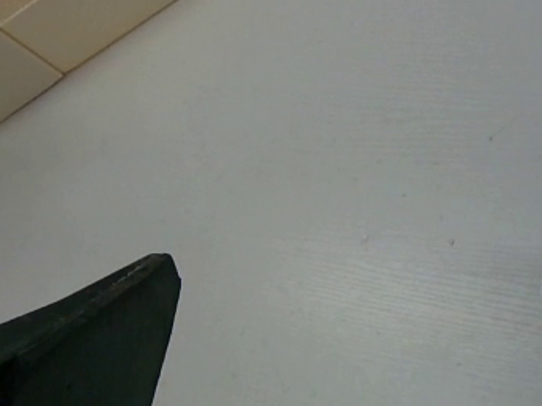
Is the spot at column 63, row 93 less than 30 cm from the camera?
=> Nope
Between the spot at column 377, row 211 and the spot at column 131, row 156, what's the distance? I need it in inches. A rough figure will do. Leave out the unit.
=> 8
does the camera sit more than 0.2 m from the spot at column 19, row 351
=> Nope
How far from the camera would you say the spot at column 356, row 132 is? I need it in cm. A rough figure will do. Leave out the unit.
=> 40
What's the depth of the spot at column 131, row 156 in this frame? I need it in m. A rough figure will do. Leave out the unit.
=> 0.47
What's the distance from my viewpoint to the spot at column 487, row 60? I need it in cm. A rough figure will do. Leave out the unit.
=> 38
